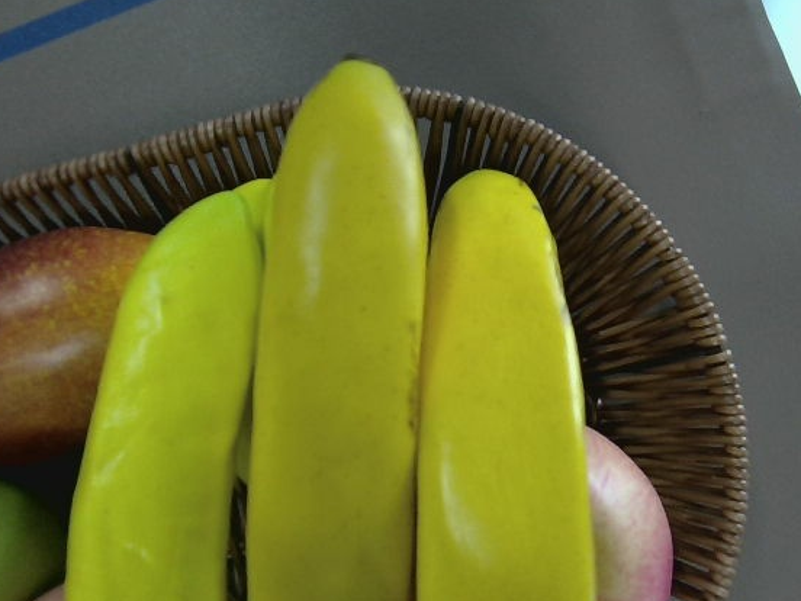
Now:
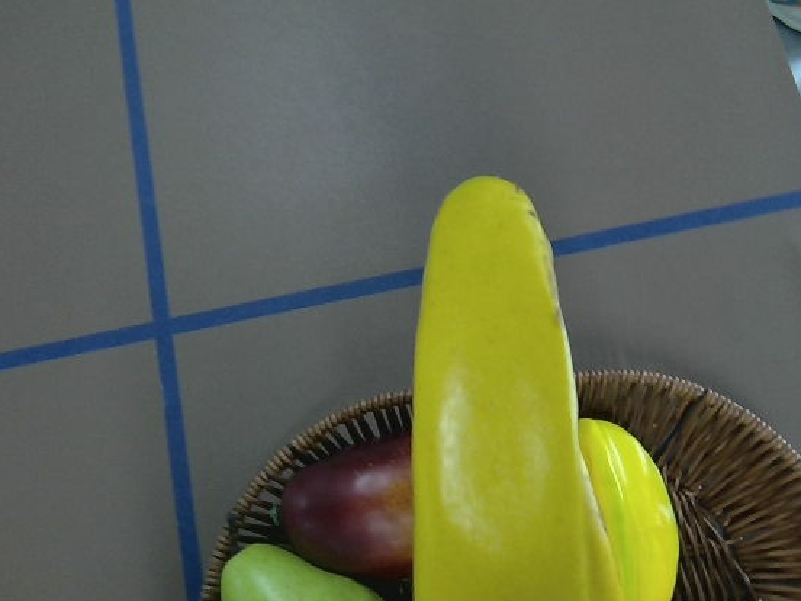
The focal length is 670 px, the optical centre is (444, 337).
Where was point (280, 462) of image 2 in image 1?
out of view
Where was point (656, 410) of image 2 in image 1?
hidden
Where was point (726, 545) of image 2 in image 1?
hidden
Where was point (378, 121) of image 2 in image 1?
out of view
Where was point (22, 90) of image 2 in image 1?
out of view
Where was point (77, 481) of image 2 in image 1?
out of view
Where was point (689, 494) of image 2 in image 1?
hidden
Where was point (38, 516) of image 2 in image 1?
out of view
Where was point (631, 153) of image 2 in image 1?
out of view
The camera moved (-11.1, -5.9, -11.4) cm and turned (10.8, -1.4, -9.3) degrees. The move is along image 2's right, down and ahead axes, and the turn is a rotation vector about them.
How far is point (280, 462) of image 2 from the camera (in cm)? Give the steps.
Match in image 1: out of view, so can't triangulate
Depth by eye ≈ 33.8 cm
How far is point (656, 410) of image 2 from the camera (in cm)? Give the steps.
Match in image 1: hidden, so can't triangulate
Depth by eye ≈ 34.9 cm
